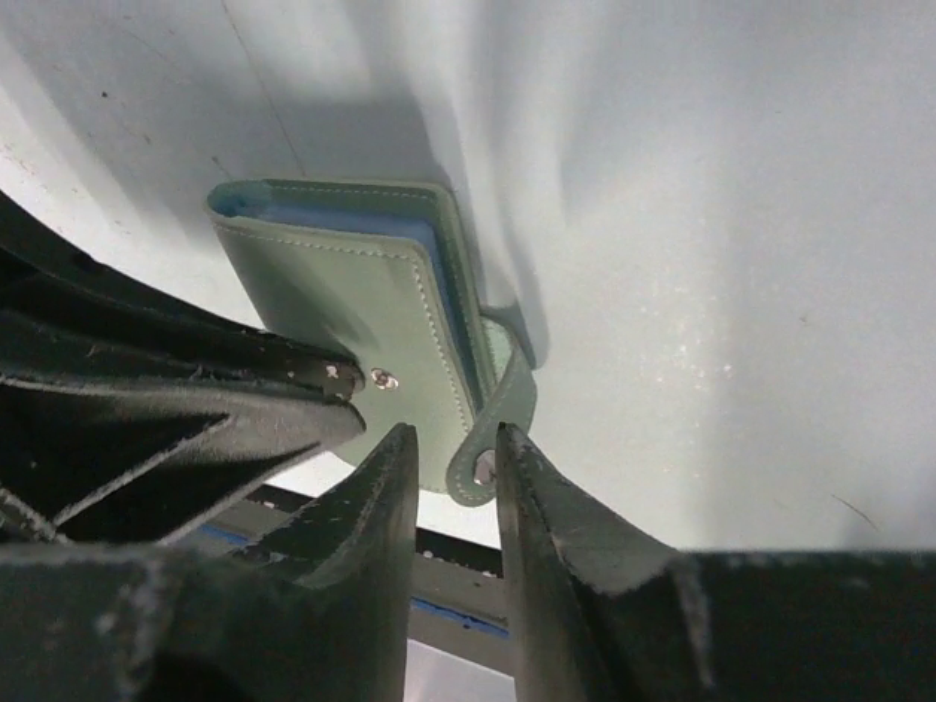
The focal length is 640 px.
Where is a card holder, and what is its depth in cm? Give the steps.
Position in the image: (345, 249)
Edges: (317, 180), (479, 504)
Size in the image = √((479 − 317)² + (504 − 180)²) = 362 px
Actual size ≈ 9.6 cm
Distance = focal length × actual size / size in the image = 640 × 9.6 / 362 = 17.0 cm
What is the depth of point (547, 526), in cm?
8.5
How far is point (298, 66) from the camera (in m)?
0.150
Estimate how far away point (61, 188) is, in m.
0.229
